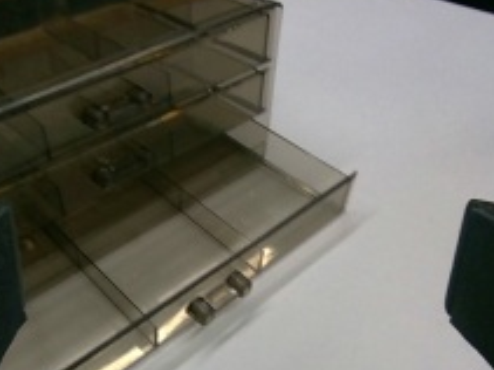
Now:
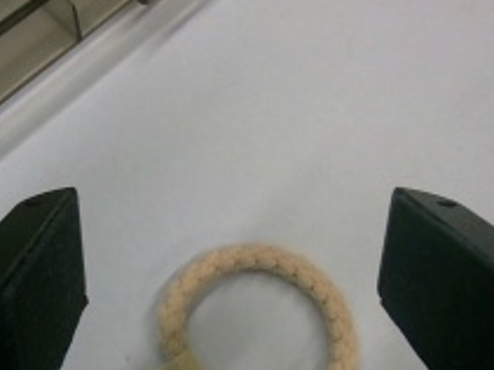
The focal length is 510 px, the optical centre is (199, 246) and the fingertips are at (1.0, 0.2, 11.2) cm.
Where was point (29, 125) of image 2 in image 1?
out of view
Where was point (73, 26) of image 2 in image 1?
[153, 340]
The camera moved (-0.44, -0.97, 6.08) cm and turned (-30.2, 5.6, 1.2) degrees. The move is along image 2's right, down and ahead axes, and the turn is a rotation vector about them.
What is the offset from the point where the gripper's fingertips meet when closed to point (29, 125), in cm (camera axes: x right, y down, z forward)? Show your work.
Same point in image 1: out of view, so can't triangulate
Depth by eye: about 16.7 cm
Right of the camera = (x - centre x) * depth / focal length = (29 - 199) * 16.7 / 510 = -5.6 cm
Down from the camera = (y - centre y) * depth / focal length = (125 - 246) * 16.7 / 510 = -4.0 cm
From the fingertips = (right, down, depth) - fingertips = (-5.6, -4.0, 16.7) - (1.0, 0.2, 11.2) = (-6.6, -4.2, 5.5) cm
Would closing now pinch that exact spot? no
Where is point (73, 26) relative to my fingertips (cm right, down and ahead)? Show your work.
Same point in image 1: (153, 340)
Lens distortion: small
Without the rotation = (153, 340) rotated by (30.2, -5.6, -1.2) degrees = (97, 64)
Shift in y = 64 - 26 = 38 px
Pixels from centre = 64 - 246 = -182 px
Depth = (focal length * move down - pixels from centre * move ahead) / shift = (510 * (-0.97) - (-182) * 6.08) / 38 = (-494.7 - (-1106.56)) / 38 = 611.86 / 38 = 16.1 cm
Right of the camera = (x - centre x) * depth / focal length = (73 - 199) * 16.1 / 510 = -4.0 cm
Down from the camera = (y - centre y) * depth / focal length = (26 - 246) * 16.1 / 510 = -6.9 cm
From the fingertips = (right, down, depth) - fingertips = (-4.0, -6.9, 16.1) - (1.0, 0.2, 11.2) = (-5.0, -7.1, 4.9) cm
Would closing now pinch that exact spot? no
